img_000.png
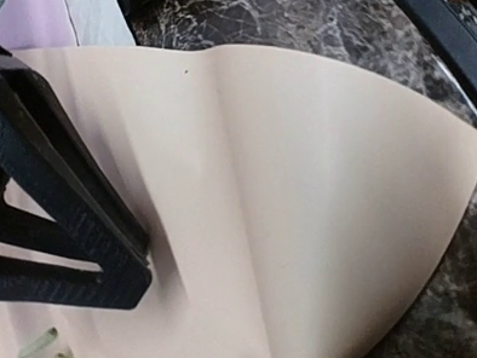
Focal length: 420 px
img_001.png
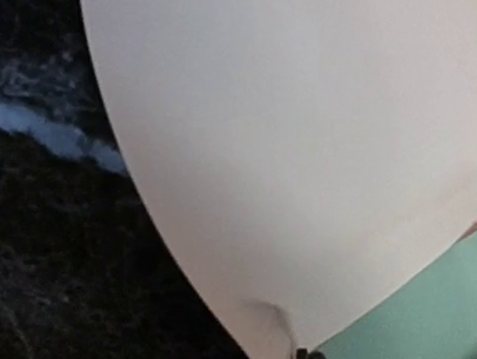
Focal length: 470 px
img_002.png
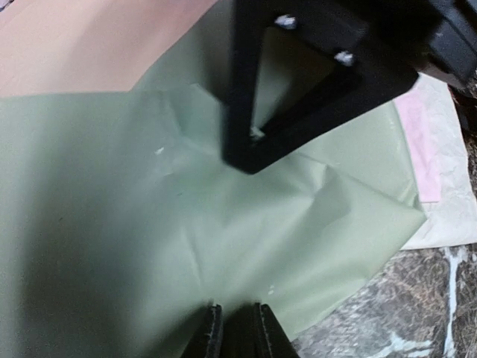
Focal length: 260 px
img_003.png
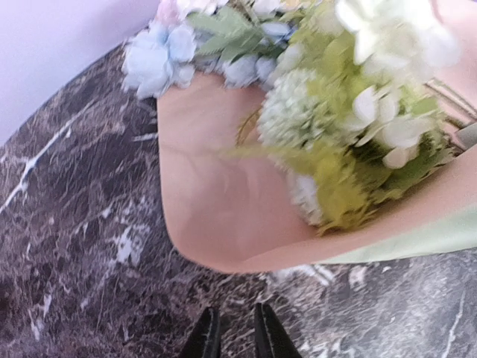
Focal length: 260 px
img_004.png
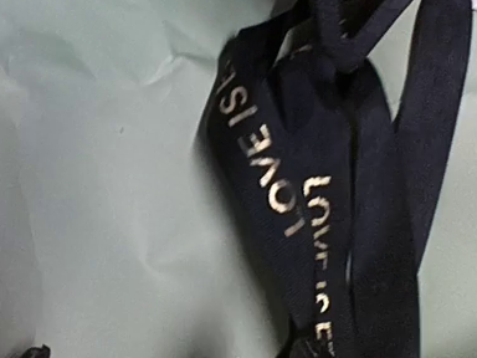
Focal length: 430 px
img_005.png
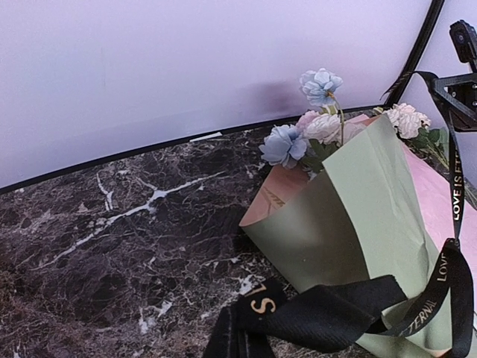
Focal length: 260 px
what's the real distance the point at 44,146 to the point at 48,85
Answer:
Roughly 9.9 cm
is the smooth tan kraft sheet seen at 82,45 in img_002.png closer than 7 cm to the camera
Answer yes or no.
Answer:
No
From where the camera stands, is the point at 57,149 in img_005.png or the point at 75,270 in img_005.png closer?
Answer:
The point at 75,270 in img_005.png
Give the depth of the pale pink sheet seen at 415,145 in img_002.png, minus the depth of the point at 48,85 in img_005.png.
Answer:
-13.7 cm
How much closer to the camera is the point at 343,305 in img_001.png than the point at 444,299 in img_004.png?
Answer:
3.8 cm
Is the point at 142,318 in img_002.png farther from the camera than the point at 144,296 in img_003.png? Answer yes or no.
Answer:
No
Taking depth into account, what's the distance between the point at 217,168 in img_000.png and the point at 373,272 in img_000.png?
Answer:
Roughly 6.2 cm
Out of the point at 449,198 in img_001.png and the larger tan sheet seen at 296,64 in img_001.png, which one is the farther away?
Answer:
The point at 449,198 in img_001.png
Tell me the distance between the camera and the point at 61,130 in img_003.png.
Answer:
Roughly 23.0 cm
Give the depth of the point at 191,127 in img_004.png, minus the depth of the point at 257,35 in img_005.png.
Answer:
-21.1 cm
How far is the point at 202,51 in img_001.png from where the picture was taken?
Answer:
Roughly 9.1 cm
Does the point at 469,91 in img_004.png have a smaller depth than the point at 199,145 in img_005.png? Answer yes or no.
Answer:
Yes
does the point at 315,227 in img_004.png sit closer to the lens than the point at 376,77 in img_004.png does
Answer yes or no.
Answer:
Yes
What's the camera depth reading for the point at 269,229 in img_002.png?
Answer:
Roughly 10.2 cm
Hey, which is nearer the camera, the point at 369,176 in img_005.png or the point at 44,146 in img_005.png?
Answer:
The point at 369,176 in img_005.png
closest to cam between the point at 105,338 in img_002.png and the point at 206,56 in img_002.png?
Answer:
The point at 105,338 in img_002.png
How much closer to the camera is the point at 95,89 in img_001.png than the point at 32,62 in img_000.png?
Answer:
15.7 cm
